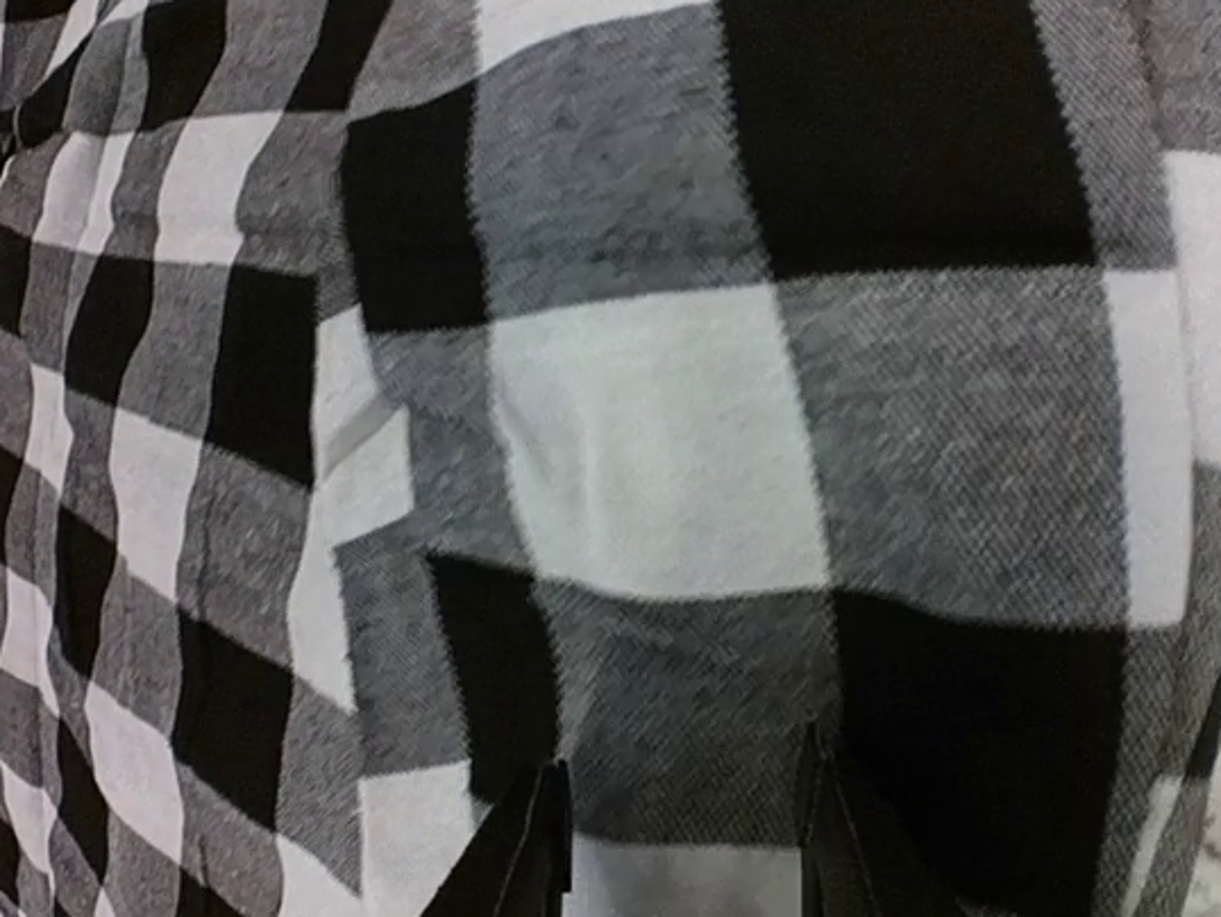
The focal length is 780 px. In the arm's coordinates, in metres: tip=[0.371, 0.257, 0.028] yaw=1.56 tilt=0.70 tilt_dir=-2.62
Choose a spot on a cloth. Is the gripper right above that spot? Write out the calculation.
Cloth: pixel (632, 316)
Going straight down, the gripper lands at: (675, 787)
Gap right in the image ≈ -0.002 m
Gap up in the image ≈ 0.062 m
Image right, in the arm's axes = (cos(yaw), sin(yaw)) = (cos(1.56), sin(1.56)) = (0.011, 1.000)
Image up, in the arm's axes = (-sin(yaw), cos(yaw)) = (-1.000, 0.011)
Move = gap right × image right + gap up × image up = -0.002 × (0.011, 1.000) + 0.062 × (-1.000, 0.011) = (-0.062, -0.001) m
New position = tip + move = (0.371, 0.257) + (-0.062, -0.001) = (0.309, 0.256) m
Length of the move = √((-0.062)² + (-0.001)²) = 0.062 m
Lined up (within 0.02 m)? 0.062 ≥ 0.02, so no
